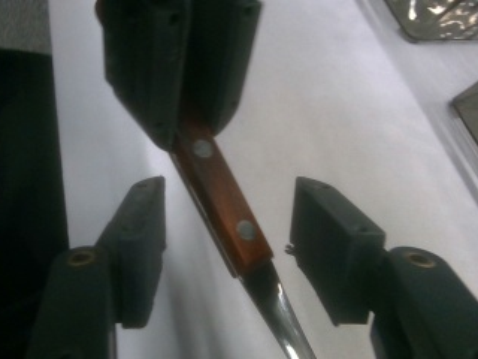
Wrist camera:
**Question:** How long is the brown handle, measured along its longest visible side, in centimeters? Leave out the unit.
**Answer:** 4.5

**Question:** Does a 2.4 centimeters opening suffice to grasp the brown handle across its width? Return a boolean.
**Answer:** true

